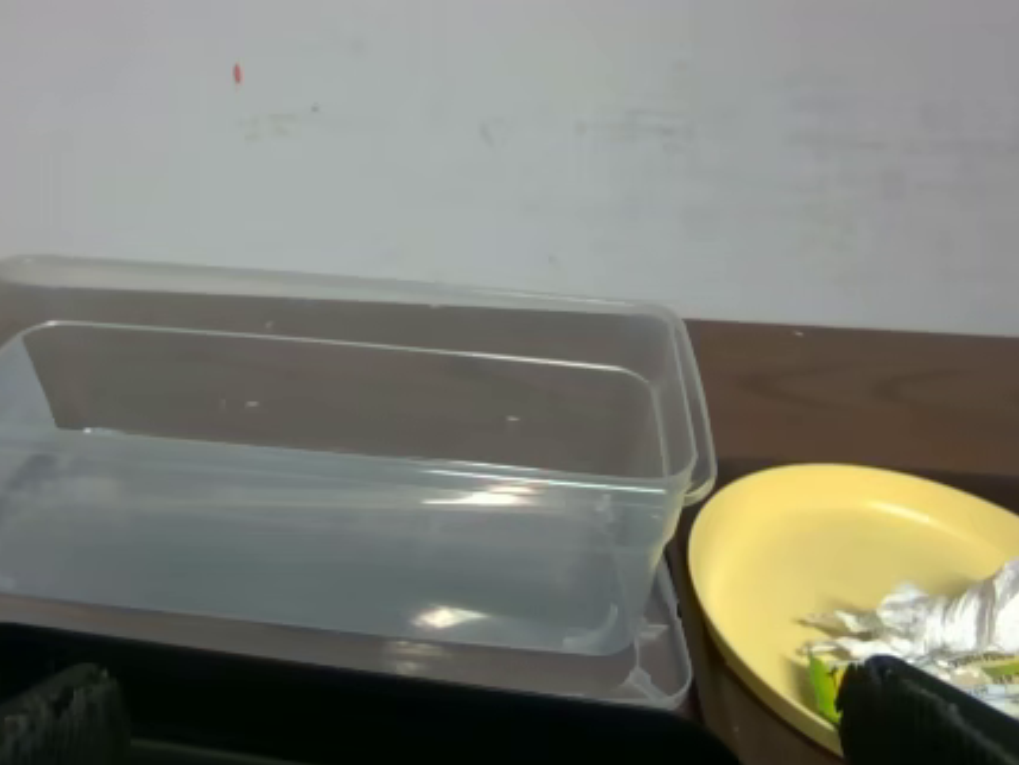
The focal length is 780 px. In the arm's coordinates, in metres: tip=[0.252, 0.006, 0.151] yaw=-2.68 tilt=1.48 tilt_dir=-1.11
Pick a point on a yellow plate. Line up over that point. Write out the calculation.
Yellow plate: at (818, 533)
Where the gripper would land: below the picture
Offset right in the picture ≈ 0.176 m
Offset up in the picture ≈ 0.234 m
Picture right, in the arm's axes = (cos(yaw), sin(yaw)) = (cos(-2.68), sin(-2.68)) = (-0.895, -0.445)
Picture up, in the arm's axes = (-sin(yaw), cos(yaw)) = (0.445, -0.895)
Move = offset right * picture right + offset up * picture up = 0.176 * (-0.895, -0.445) + 0.234 * (0.445, -0.895) = (-0.053, -0.288) m
Goal = tip + move = (0.252, 0.006) + (-0.053, -0.288) = (0.199, -0.282) m
Distance to move = sqrt((-0.053)^2 + (-0.288)^2) = 0.293 m
Lined up already (within 0.02 m)? 0.293 >= 0.02, so no
